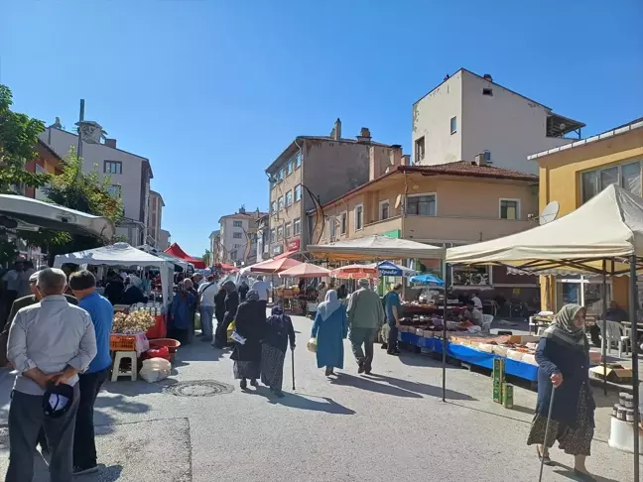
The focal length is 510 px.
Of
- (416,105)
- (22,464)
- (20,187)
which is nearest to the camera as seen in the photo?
(22,464)

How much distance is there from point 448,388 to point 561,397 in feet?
12.0

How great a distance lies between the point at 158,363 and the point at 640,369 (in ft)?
30.2

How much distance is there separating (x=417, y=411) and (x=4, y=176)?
7824 mm

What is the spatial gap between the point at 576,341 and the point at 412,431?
2186mm

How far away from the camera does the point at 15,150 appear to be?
9.02 metres

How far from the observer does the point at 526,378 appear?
8.31 metres

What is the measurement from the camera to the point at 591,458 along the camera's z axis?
5301mm

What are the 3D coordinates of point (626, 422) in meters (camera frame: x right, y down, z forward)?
(3.32, 1.98, 5.50)

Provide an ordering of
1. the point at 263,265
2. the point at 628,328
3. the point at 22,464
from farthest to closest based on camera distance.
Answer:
the point at 263,265 > the point at 628,328 > the point at 22,464

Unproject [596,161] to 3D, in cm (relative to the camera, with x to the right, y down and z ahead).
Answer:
(812, -236, 1491)

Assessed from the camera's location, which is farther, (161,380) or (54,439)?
(161,380)

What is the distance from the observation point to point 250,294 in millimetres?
8000

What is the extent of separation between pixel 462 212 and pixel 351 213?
8.23m

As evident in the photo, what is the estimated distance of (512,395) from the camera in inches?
286

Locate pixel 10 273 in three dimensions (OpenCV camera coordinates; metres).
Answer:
(-6.23, 0.65, 10.12)

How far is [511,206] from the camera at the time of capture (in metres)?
25.3

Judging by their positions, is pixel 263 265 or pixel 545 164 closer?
pixel 545 164

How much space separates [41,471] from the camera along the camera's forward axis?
4.59 metres

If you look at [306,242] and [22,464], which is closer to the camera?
[22,464]

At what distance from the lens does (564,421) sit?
4.83 metres

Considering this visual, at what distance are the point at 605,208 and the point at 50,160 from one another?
73.7 ft

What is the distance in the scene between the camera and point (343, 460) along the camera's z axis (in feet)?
16.4
